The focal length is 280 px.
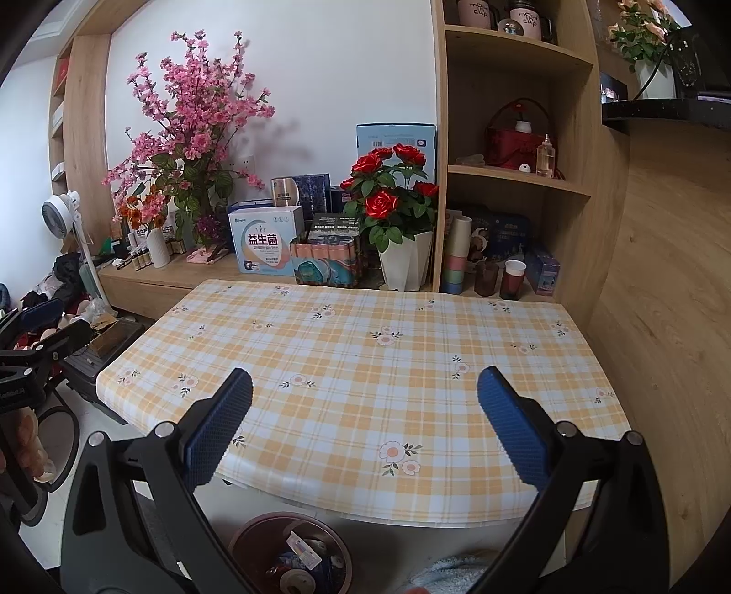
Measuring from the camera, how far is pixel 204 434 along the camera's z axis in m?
0.070

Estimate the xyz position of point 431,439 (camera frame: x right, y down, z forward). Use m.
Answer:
(0.102, 0.231, 0.393)

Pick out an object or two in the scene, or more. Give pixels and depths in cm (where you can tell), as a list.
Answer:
- yellow checked tablecloth [366, 356]: 57.1 cm
- fan [61, 214]
- round brown trash bin [292, 553]
- wood panel [662, 274]

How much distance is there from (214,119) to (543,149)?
104.2cm

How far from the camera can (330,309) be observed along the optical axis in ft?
2.374

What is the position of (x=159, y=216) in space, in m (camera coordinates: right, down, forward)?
(-0.985, -0.364, 1.040)

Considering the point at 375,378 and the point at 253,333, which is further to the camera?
the point at 253,333

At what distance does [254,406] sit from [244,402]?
1.351 ft

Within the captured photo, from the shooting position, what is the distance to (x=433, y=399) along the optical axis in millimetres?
464

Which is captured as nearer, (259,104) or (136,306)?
(259,104)

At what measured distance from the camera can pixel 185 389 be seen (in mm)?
468

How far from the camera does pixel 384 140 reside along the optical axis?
2.825 ft

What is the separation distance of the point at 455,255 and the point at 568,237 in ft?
1.238

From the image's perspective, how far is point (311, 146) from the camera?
3.277 ft

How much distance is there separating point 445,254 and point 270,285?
0.537 m

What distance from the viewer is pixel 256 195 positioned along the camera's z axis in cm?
115.5

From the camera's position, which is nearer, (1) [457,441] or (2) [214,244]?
(1) [457,441]

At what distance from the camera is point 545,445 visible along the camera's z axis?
6.2cm
